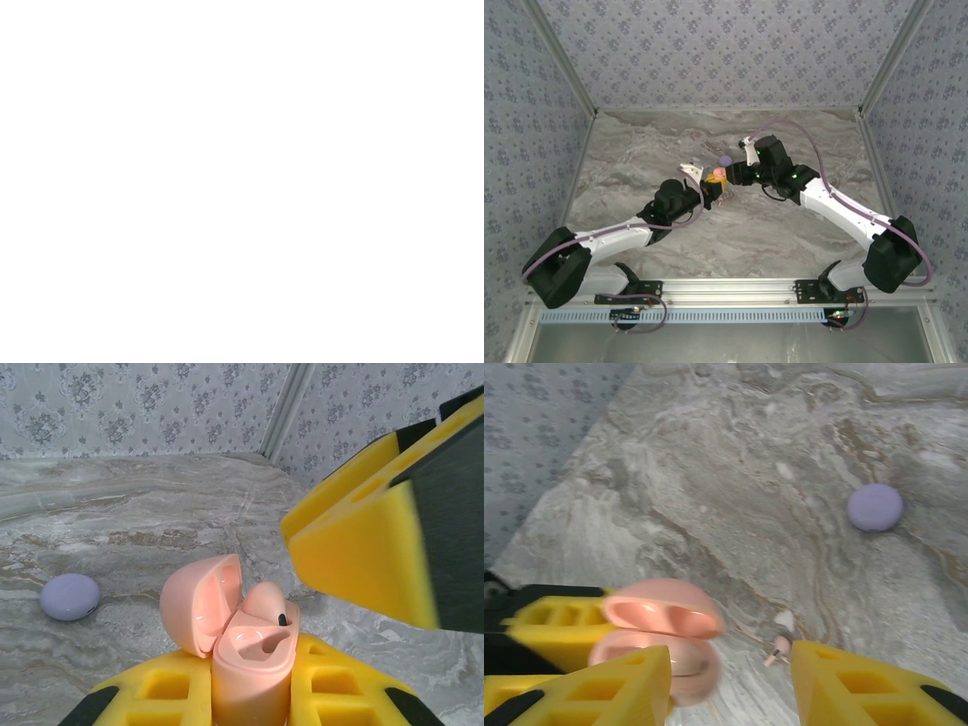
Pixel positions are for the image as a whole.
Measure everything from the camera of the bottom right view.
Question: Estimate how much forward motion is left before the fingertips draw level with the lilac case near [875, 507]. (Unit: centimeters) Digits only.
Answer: 19.9

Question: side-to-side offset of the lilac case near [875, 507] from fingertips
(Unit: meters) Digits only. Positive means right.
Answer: 0.141

